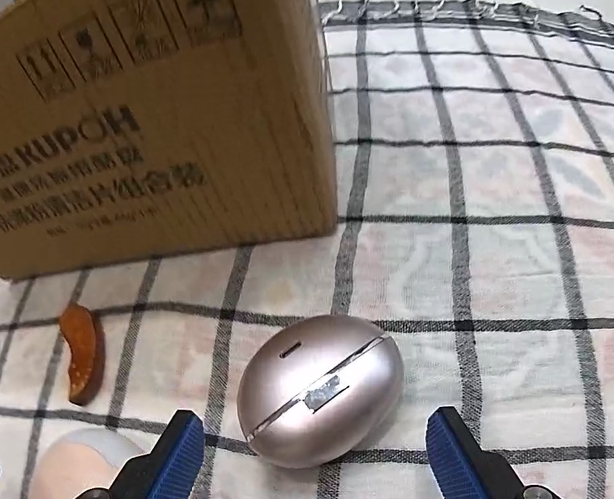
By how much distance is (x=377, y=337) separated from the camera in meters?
0.138

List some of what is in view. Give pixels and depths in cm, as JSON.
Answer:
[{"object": "silver egg-shaped case", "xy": [321, 390], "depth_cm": 12.6}]

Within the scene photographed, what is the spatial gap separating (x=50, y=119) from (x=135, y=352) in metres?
0.114

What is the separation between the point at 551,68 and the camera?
26.6 centimetres

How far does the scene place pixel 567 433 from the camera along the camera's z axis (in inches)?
4.85

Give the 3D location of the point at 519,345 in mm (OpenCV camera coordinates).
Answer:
(86, 37, 149)

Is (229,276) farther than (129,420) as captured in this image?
Yes

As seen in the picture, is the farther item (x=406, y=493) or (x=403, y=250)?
(x=403, y=250)

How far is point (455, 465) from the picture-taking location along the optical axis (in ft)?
0.280

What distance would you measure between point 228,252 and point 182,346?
2.09 inches

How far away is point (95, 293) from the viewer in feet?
0.696

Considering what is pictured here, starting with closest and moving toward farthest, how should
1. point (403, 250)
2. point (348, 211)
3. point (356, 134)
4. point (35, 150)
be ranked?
point (35, 150) → point (403, 250) → point (348, 211) → point (356, 134)

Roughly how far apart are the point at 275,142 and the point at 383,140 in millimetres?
105

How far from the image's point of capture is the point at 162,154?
15.4 cm

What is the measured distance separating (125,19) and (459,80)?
23.3cm

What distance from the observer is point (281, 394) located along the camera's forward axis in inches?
5.11

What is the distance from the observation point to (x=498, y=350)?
0.150 metres

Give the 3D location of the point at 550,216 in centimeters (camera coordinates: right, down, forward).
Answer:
(12.2, -2.0, 18.3)
